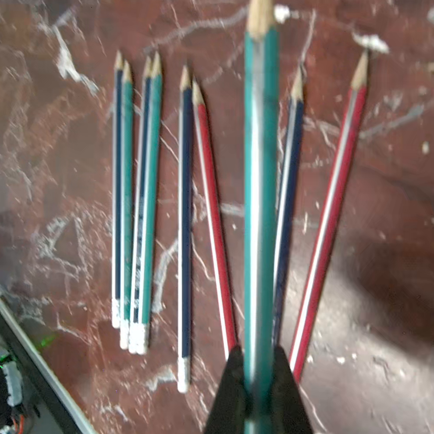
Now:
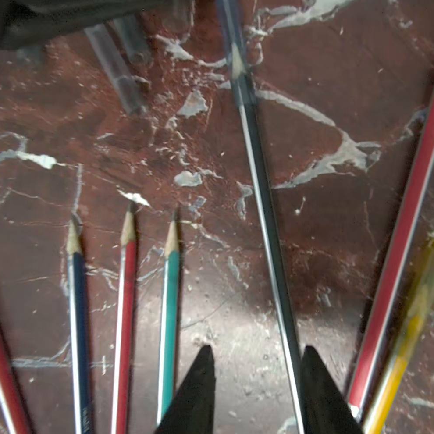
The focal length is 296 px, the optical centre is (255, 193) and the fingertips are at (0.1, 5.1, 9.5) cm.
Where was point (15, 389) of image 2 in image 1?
[220, 232]
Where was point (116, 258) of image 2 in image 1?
[338, 110]
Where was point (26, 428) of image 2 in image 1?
[225, 270]
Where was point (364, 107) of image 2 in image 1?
out of view
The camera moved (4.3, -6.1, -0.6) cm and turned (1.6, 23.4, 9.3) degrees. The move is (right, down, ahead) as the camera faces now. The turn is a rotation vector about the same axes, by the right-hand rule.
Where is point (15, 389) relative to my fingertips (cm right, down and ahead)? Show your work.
Match in image 1: (220, 232)
Lens distortion: small
Corrected for the turn = (220, 232) rotated by (-1.6, -23.4, -9.3) degrees = (92, 264)
Parallax in y = 264 - 389 = -125 px
Pixels from centre = 264 - 193 = 71 px
Depth = (focal length * move down - pixels from centre * move ahead) / parallax = (296 * (-6.1) - 71 * (-0.6)) / (-125) = (-1805.6 - (-42.6)) / (-125) = -1763 / (-125) = 14.1 cm
Right of the camera ≈ -11.5 cm
Down from the camera ≈ 8.7 cm
From the fingertips = (right, down, depth) - fingertips = (-11.5, 8.7, 14.1) - (0.1, 5.1, 9.5) = (-11.6, 3.6, 4.6) cm
Is that point where the fingertips would close? no
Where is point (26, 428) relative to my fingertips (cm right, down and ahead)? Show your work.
Match in image 1: (225, 270)
Lens distortion: small, but non-square pixels can throw off triangulation
Depth by eye ≈ 15.1 cm
Right of the camera ≈ -11.7 cm
Down from the camera ≈ 11.2 cm
From the fingertips = (right, down, depth) - fingertips = (-11.7, 11.2, 15.1) - (0.1, 5.1, 9.5) = (-11.8, 6.1, 5.6) cm
Is that point where the fingertips would close? no
